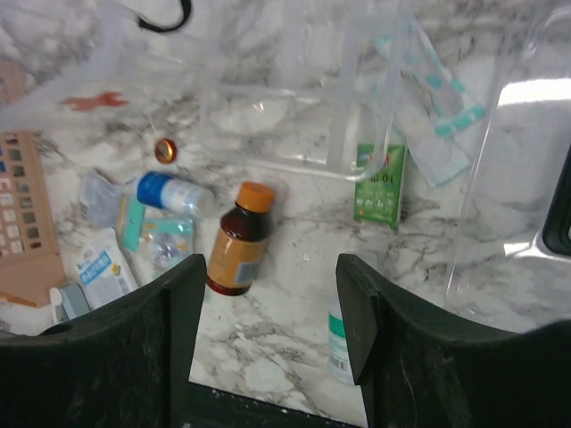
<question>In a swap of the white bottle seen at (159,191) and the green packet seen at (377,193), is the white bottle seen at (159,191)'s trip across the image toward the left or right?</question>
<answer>Right.</answer>
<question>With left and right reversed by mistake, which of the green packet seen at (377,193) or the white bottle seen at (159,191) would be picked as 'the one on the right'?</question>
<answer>The white bottle.</answer>
